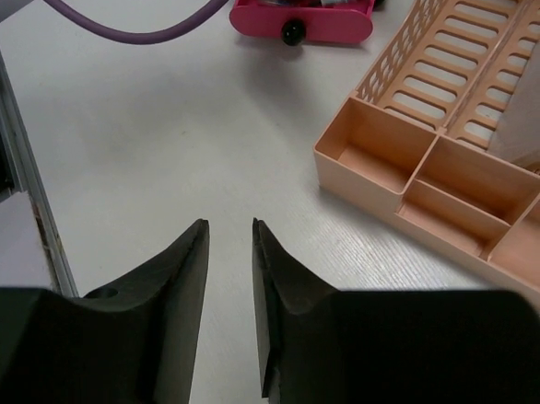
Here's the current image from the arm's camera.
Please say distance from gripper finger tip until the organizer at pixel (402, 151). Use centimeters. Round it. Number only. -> 25
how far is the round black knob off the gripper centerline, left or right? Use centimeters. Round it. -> right 6
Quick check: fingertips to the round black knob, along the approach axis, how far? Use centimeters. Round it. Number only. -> 33
